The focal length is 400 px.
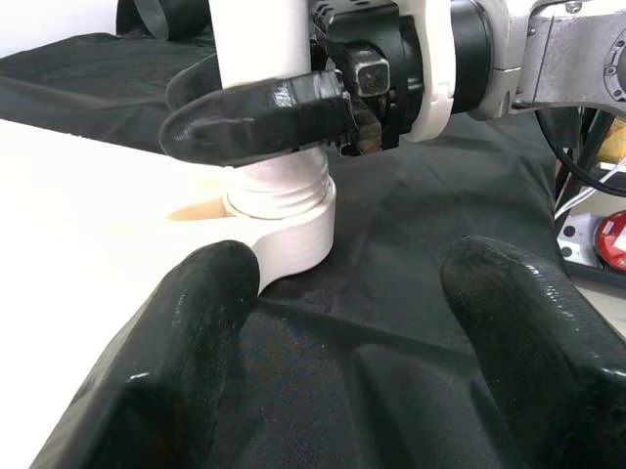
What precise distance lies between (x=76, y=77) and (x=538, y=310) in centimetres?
49.9

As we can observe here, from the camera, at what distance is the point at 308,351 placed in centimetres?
17.3

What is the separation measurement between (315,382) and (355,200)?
128 millimetres

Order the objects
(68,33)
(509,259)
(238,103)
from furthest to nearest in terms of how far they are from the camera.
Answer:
(68,33)
(238,103)
(509,259)

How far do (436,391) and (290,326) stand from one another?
68 mm

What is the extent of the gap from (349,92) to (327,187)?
63 millimetres

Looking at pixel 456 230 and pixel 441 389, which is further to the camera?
pixel 456 230

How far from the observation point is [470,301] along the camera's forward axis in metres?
0.086

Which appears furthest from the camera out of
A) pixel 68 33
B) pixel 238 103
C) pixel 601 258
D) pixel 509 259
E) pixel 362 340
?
pixel 601 258

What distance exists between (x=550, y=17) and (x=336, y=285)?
0.144 metres

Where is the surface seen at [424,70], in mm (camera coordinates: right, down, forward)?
(40, -60, 146)

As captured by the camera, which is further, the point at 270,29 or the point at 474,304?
the point at 270,29

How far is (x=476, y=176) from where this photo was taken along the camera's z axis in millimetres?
274

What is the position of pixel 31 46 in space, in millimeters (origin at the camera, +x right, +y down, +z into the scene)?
(-358, -237, 497)

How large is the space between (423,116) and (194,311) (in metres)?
0.124

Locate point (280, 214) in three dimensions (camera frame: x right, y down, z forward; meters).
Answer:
(-0.017, -0.009, 0.184)

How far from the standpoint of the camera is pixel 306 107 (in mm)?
128

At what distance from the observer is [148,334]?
6.1 centimetres

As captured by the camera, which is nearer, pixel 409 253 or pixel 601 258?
pixel 409 253

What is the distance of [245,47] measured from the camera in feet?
0.444

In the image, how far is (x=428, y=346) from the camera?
0.171m

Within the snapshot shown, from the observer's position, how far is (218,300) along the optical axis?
0.075 meters

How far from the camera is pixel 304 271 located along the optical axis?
208mm
